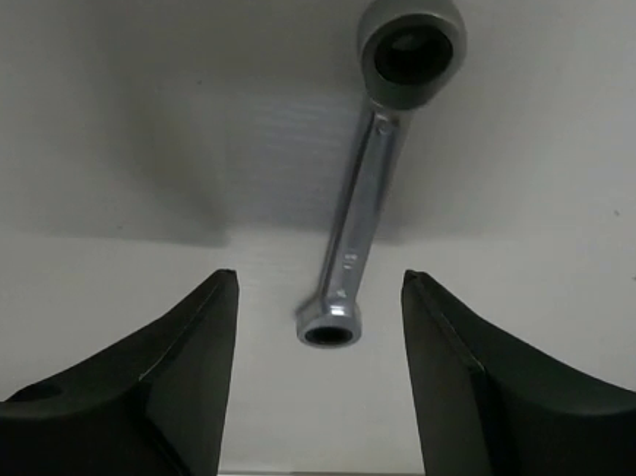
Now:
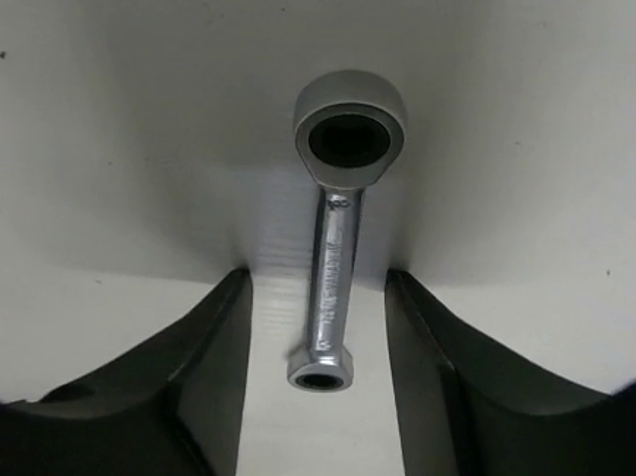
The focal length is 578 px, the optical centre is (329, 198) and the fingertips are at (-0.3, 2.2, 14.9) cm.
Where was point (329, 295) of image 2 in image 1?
[354, 235]
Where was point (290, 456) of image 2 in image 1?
[277, 435]
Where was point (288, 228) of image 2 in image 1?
[317, 163]
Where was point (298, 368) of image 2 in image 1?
[309, 322]
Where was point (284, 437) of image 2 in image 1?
[275, 414]
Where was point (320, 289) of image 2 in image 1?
[347, 229]
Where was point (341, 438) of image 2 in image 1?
[334, 407]
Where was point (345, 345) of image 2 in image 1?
[357, 300]
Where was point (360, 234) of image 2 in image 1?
[392, 166]
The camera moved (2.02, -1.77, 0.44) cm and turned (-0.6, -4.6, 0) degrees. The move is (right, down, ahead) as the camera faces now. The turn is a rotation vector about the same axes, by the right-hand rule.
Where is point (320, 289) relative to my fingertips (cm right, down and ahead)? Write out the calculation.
Match in image 1: (347, 229)
Lens distortion: small
With the camera's turn undone = (347, 229) rotated by (0.6, 4.6, 0) degrees = (394, 223)
Shift in x = 394 - 320 = 74 px
Pixels from centre = 394 - 329 = 65 px
Depth = (focal length * move right - pixels from centre * move ahead) / shift = (578 * 2.02 - 65 * 0.44) / 74 = (1167.56 - 28.6) / 74 = 1138.96 / 74 = 15.4 cm
Right of the camera = (x - centre x) * depth / focal length = (320 - 329) * 15.4 / 578 = -0.2 cm
Down from the camera = (y - centre y) * depth / focal length = (289 - 198) * 15.4 / 578 = 2.4 cm
Offset = (right, down, depth) - fingertips = (-0.2, 2.4, 15.4) - (-0.3, 2.2, 14.9) = (0.1, 0.2, 0.5) cm
Between the fingers? yes
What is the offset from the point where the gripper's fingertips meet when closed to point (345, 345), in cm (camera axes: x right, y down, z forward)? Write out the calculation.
Match in image 1: (357, 300)
Lens distortion: small
With the camera's turn undone = (357, 300) rotated by (0.6, 4.6, 0) degrees = (404, 294)
Shift in x = 404 - 345 = 59 px
Pixels from centre = 404 - 329 = 75 px
Depth = (focal length * move right - pixels from centre * move ahead) / shift = (578 * 2.02 - 75 * 0.44) / 59 = (1167.56 - 33) / 59 = 1134.56 / 59 = 19.2 cm
Right of the camera = (x - centre x) * depth / focal length = (345 - 329) * 19.2 / 578 = 0.5 cm
Down from the camera = (y - centre y) * depth / focal length = (345 - 198) * 19.2 / 578 = 4.9 cm
Offset = (right, down, depth) - fingertips = (0.5, 4.9, 19.2) - (-0.3, 2.2, 14.9) = (0.8, 2.7, 4.3) cm
Between the fingers? no
